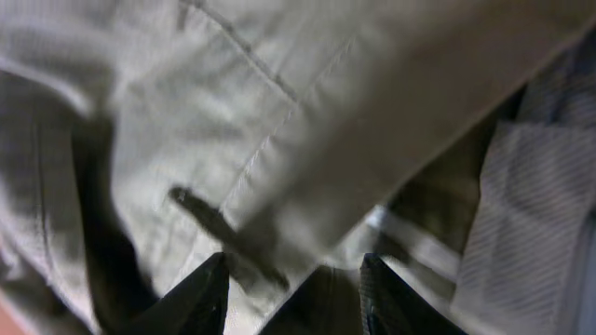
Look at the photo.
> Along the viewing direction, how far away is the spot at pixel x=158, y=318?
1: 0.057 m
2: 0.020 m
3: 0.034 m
1: 0.057 m
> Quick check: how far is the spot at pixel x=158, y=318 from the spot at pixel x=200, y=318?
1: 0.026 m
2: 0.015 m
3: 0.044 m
2: 0.015 m
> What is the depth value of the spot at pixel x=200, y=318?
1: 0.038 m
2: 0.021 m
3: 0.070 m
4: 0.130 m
3: 0.070 m
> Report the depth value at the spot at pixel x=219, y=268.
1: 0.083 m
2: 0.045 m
1: 0.083 m
